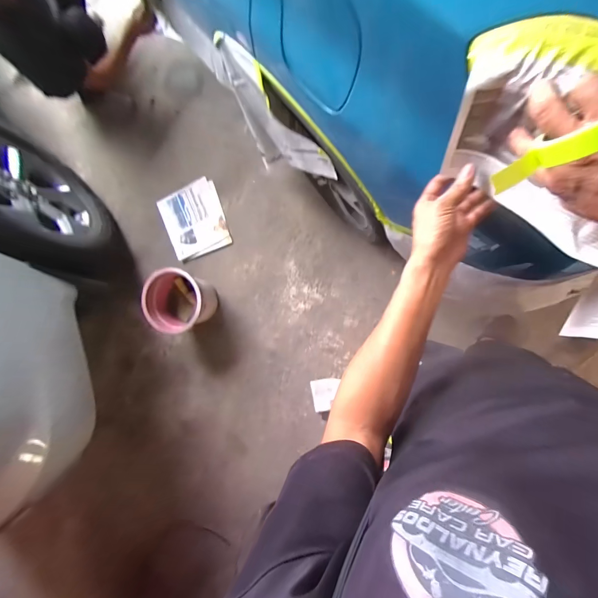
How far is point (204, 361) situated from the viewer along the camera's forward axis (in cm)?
142.3

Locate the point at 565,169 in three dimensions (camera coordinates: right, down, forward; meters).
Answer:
(0.231, -0.111, 0.251)

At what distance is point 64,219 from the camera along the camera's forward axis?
1252mm

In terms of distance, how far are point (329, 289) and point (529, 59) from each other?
108.9 centimetres

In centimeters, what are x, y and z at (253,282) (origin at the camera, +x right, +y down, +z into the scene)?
(-20.9, -7.1, 140.0)

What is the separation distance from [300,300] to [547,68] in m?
1.134

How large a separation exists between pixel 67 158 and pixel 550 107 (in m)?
1.771

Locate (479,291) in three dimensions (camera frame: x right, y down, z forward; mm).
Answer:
(400, -15, 634)

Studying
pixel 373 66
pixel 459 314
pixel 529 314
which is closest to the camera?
pixel 373 66

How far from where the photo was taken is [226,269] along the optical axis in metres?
1.404

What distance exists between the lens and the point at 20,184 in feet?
3.723

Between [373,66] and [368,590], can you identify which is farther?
[373,66]

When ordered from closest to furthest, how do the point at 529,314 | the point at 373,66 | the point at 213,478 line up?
1. the point at 373,66
2. the point at 529,314
3. the point at 213,478

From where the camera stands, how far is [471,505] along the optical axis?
0.617 feet

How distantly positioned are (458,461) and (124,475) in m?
1.772

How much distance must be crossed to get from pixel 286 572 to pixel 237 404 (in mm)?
1256

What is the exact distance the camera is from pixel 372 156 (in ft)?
1.766

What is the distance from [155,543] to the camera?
5.110 feet

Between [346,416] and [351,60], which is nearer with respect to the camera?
[346,416]

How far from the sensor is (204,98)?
1.356 metres

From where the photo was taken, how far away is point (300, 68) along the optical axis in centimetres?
52.4

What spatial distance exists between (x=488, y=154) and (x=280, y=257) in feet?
3.507

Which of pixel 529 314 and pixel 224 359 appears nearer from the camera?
pixel 529 314
